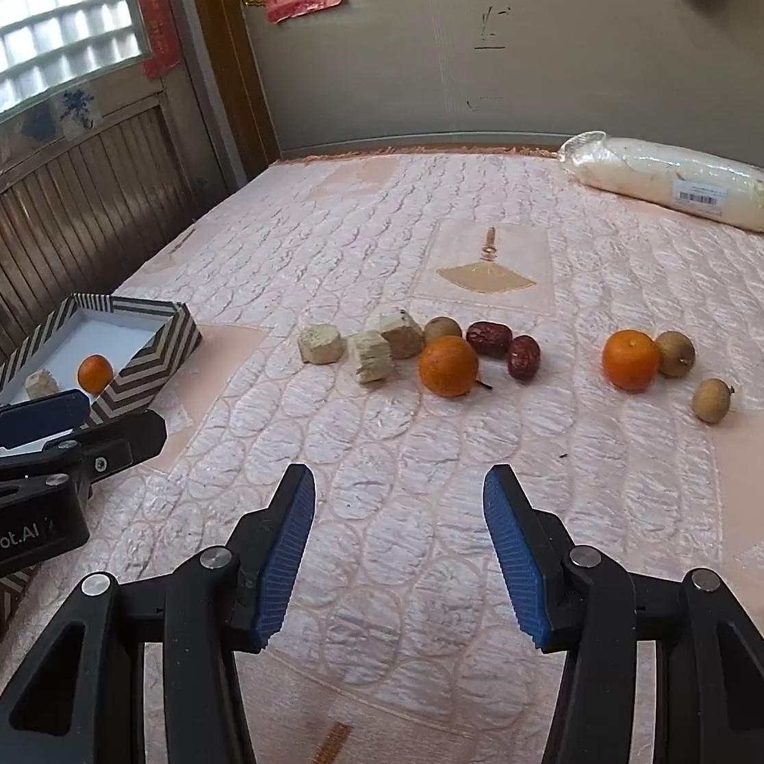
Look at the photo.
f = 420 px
If you listed the objects in the order a Hebrew reader scans a line, which comes first, the small brown fruit at column 676, row 348 or the beige chunk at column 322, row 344?
1: the small brown fruit 2: the beige chunk
1
Looking at this photo, which side of the small brown fruit at column 676, row 348 holds the beige chunk, left or right?
1: left 2: right
1
